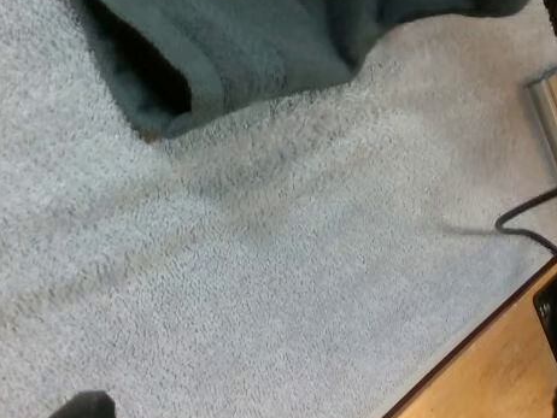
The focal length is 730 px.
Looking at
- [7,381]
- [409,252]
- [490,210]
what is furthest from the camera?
[490,210]

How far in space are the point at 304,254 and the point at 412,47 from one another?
177 millimetres

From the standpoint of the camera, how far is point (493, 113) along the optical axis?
20.77 inches

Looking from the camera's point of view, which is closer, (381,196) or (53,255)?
(53,255)

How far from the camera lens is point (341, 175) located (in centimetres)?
41.6

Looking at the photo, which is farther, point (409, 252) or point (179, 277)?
point (409, 252)

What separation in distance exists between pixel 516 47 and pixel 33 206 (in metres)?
0.407

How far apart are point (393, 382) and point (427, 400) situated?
29mm

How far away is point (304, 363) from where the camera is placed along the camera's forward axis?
0.373 m

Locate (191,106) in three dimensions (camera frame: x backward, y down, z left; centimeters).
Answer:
(-34.9, -4.8, 4.1)

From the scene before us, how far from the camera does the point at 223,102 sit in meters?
0.365

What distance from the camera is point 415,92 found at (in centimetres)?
47.4

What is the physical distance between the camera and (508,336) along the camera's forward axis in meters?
0.484

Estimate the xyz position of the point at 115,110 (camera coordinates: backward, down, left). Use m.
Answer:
(-0.333, -0.044, 0.073)

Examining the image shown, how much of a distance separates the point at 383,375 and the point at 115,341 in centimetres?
16.4

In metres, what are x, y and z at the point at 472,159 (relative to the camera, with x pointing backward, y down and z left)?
(-0.500, -0.034, -0.132)

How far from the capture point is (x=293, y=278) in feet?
1.245

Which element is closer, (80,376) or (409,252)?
(80,376)

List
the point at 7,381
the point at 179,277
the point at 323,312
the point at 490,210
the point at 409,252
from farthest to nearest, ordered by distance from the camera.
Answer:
the point at 490,210 > the point at 409,252 > the point at 323,312 > the point at 179,277 > the point at 7,381

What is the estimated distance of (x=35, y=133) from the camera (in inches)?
12.13

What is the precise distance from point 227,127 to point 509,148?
0.253 meters

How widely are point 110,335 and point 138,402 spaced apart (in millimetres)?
31

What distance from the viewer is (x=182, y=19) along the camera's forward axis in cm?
36.1
